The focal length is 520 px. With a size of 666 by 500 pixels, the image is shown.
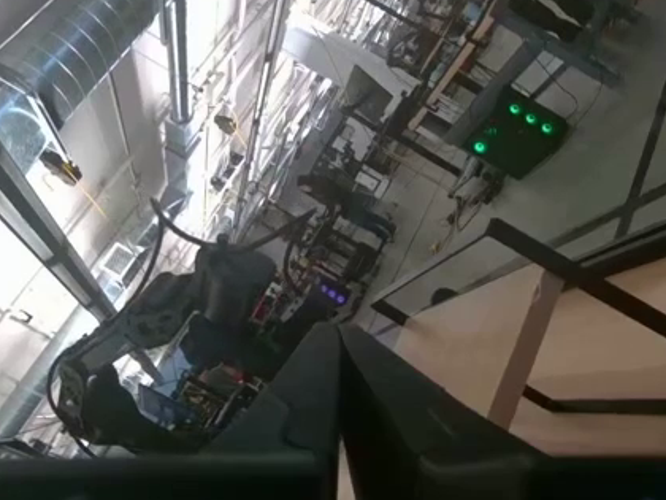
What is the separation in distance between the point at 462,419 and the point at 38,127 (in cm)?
298.2

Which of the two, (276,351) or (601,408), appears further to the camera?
(276,351)

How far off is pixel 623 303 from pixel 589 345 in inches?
8.42

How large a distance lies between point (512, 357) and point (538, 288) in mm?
39

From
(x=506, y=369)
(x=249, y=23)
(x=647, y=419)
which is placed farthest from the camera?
(x=249, y=23)

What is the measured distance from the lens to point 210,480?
33 millimetres

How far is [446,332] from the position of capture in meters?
0.351

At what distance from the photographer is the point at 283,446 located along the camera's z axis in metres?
0.058

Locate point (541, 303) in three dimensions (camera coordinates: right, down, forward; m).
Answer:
(0.100, 0.026, 0.256)

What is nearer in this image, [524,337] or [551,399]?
[524,337]

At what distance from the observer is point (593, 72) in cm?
318.2

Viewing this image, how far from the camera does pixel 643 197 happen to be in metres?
2.183

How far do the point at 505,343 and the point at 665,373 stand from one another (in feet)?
0.584

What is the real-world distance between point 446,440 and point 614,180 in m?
2.785

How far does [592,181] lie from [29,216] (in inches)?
112.79

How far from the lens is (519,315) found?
0.261 metres

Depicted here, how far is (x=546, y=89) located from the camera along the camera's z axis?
139.55 inches

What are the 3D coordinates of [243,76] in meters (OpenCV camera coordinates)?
(-0.787, -1.504, 4.494)

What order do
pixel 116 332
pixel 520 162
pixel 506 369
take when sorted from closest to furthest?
pixel 506 369, pixel 116 332, pixel 520 162

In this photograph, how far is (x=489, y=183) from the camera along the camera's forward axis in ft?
12.746

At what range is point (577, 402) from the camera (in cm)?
42.7

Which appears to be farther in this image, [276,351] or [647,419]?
[276,351]

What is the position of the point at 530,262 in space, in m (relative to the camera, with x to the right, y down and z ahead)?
(0.104, 0.007, 0.282)
